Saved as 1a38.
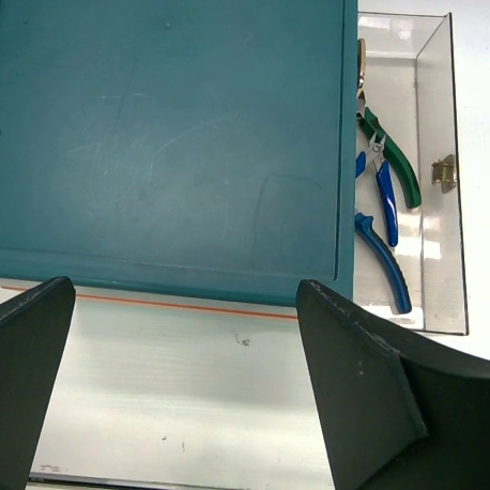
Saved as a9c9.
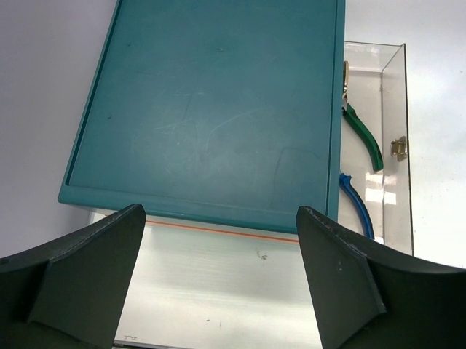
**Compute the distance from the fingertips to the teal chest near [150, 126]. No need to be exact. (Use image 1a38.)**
5 in

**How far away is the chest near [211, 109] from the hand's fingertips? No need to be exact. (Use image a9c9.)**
5 in

